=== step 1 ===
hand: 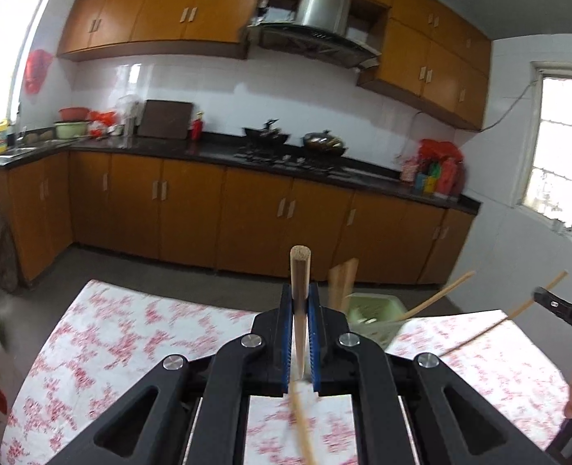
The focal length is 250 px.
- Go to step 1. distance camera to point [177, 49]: 1.32 m.
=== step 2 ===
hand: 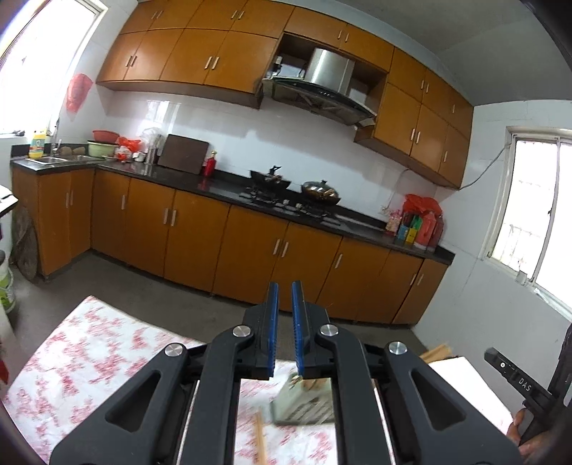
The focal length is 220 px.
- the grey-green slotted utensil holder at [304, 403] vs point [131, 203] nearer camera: The grey-green slotted utensil holder at [304, 403].
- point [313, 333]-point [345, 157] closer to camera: Point [313, 333].
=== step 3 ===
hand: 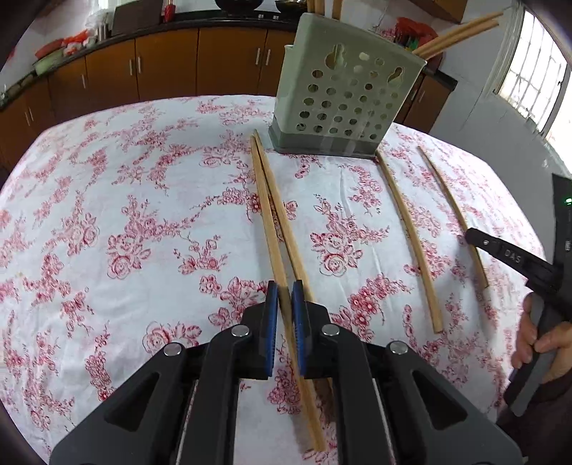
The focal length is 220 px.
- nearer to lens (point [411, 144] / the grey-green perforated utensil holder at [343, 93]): The grey-green perforated utensil holder at [343, 93].
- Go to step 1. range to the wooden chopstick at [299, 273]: 0.11 m.
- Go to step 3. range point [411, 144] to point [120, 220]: 0.42 m.
